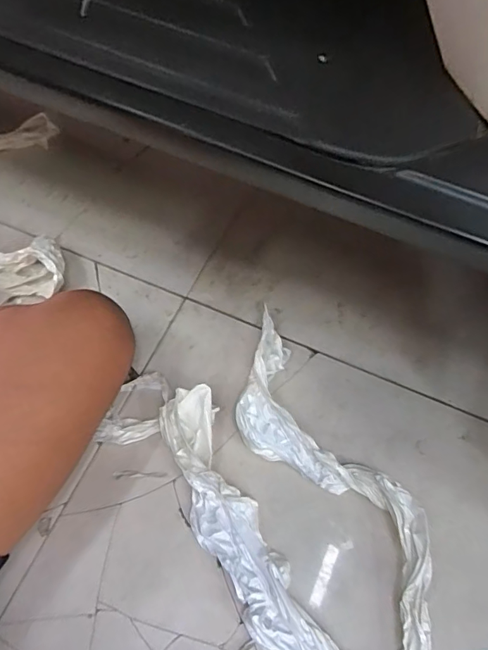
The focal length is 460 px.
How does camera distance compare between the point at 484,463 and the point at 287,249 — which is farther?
the point at 287,249

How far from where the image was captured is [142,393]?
1.904 ft

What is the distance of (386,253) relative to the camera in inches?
25.29

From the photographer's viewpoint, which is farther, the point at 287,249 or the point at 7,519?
the point at 287,249

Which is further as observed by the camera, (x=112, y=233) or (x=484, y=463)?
(x=112, y=233)

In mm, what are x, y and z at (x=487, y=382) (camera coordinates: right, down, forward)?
(310, 77, 589)

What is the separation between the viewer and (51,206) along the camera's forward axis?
727 millimetres

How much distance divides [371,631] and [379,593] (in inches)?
1.58

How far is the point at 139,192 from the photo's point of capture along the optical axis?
73.2 cm

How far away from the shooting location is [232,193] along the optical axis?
2.305ft

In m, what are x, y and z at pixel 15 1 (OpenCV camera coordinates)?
(-0.131, -0.180, 0.298)

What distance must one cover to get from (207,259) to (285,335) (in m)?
0.160

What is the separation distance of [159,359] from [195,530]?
0.739ft

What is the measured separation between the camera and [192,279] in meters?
0.665

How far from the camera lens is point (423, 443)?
0.552m

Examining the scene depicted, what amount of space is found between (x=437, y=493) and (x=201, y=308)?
0.382 meters

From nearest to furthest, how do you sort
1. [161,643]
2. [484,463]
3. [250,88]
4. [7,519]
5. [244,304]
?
1. [250,88]
2. [7,519]
3. [161,643]
4. [484,463]
5. [244,304]

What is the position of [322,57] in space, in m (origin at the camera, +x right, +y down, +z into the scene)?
(0.040, -0.135, 0.270)

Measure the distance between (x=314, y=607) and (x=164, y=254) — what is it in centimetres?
50.3

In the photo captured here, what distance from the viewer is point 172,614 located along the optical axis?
1.490 feet

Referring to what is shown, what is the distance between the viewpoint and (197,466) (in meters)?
0.487

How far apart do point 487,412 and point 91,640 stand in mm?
537

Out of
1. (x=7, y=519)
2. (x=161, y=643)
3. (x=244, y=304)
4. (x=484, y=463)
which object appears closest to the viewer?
(x=7, y=519)
